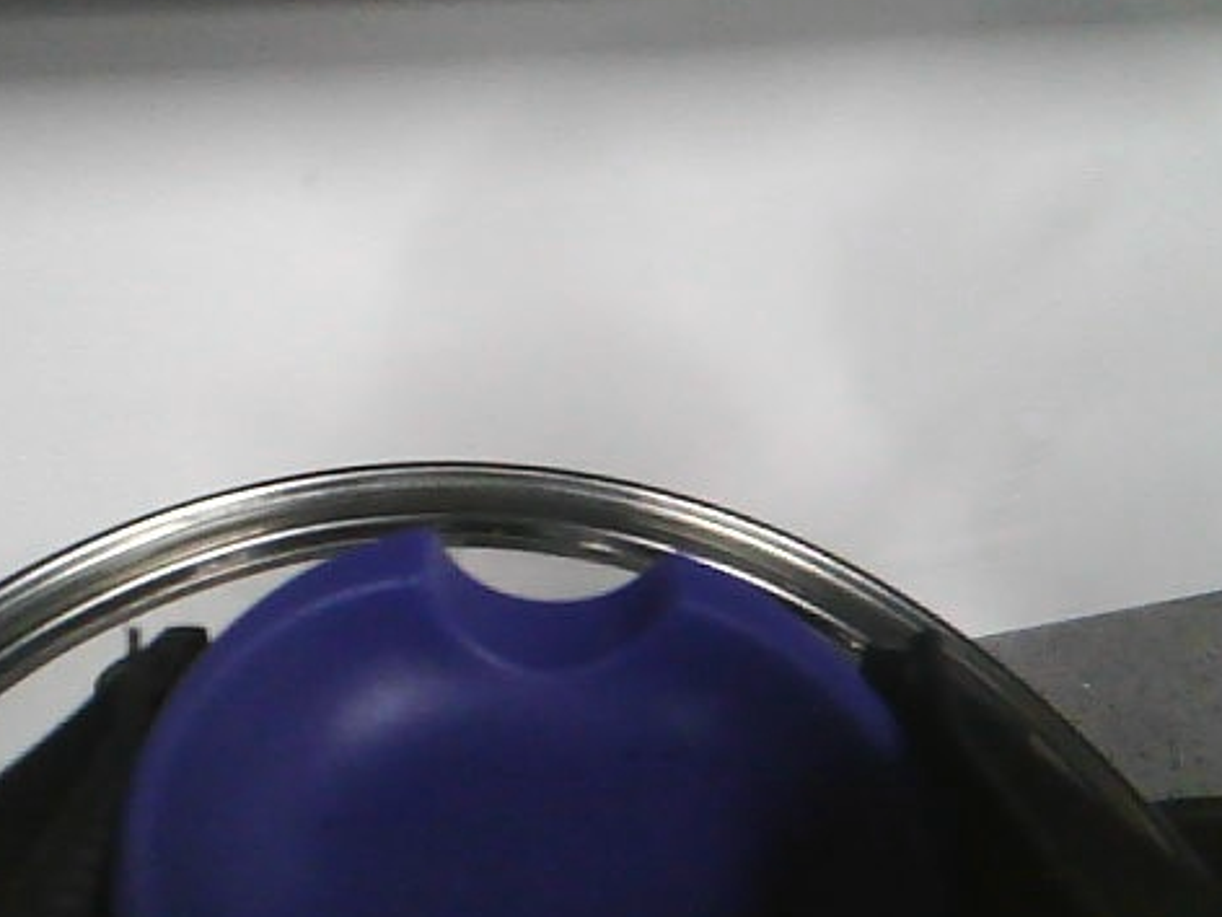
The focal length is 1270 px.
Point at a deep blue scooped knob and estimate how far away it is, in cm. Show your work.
Location: (436, 801)
Endpoints: (135, 784), (915, 784)
Size in the image = 915 − 135 = 780 px
Physical size ≈ 5.5 cm
Depth = focal length × physical size ÷ size in the image = 1270 × 5.5 ÷ 780 = 9.0 cm
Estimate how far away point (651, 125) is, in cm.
37.2
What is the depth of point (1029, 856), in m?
0.08
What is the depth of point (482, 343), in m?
0.39
